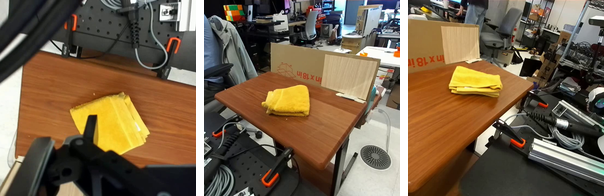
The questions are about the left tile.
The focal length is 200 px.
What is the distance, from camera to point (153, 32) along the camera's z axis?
19.61 inches

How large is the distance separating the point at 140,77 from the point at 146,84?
1.01 inches

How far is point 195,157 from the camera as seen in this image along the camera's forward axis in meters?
0.587

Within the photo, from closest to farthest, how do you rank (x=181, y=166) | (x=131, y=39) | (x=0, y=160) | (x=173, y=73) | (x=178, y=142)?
(x=181, y=166) → (x=131, y=39) → (x=178, y=142) → (x=173, y=73) → (x=0, y=160)

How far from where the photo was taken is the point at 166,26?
1.605ft

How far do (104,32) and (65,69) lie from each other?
13.7 cm

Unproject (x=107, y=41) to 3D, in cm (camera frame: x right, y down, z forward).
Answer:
(2.6, -14.8, 52.3)

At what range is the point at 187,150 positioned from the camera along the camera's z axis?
57.9cm

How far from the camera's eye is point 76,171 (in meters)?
0.116

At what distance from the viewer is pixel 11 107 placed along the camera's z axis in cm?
143.4

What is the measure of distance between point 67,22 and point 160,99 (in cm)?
30.9

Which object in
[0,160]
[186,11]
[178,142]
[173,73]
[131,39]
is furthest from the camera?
[0,160]

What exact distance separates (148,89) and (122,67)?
9.6 cm

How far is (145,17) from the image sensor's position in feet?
1.593

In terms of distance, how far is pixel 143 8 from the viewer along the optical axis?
1.568 feet

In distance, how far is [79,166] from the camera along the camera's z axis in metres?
0.112

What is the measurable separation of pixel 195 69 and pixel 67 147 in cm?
52.0

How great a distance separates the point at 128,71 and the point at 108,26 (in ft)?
0.407

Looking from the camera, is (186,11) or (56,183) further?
(186,11)

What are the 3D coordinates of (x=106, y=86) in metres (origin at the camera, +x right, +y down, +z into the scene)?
(0.023, -0.031, 0.528)

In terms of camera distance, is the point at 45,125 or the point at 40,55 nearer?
the point at 40,55

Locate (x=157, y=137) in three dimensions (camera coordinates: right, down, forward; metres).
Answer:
(0.173, 0.115, 0.569)

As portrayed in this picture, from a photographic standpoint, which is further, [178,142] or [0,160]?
[0,160]
